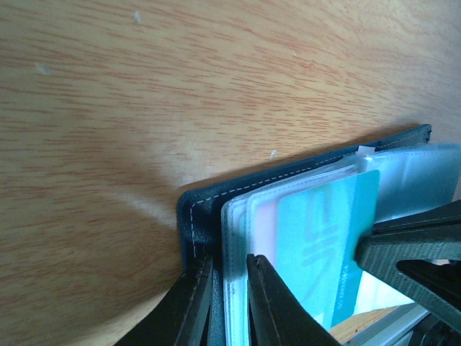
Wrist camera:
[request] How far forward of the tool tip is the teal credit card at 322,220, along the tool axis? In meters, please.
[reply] That'd be 0.022 m.
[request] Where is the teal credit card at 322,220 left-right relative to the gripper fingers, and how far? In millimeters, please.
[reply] 37 mm to the right or so.
